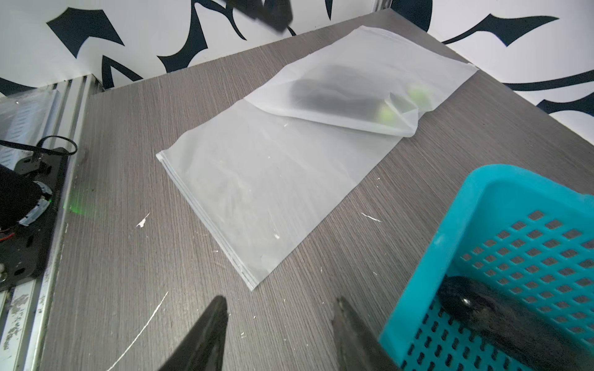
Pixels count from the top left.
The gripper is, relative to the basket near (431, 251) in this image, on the left.
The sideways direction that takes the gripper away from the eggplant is left.
